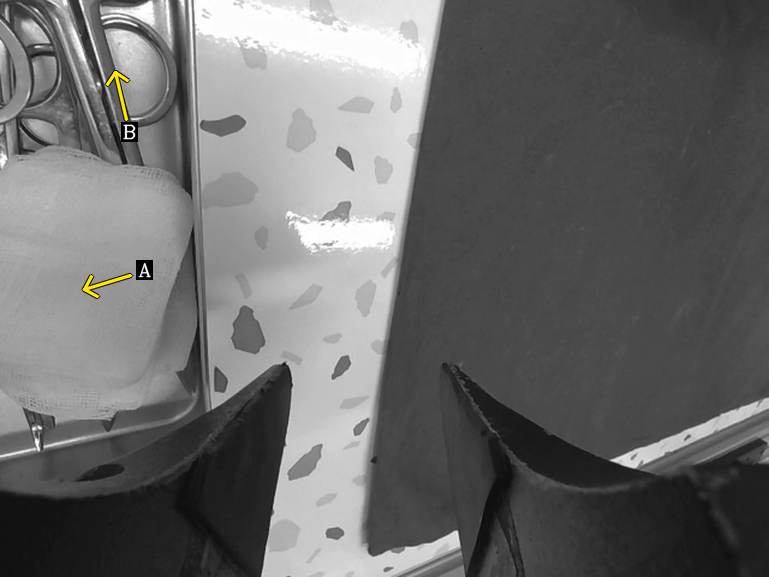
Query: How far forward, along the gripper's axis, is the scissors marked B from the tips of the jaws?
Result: ~4.6 centimeters
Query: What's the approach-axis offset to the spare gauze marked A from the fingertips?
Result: ~0.7 centimeters
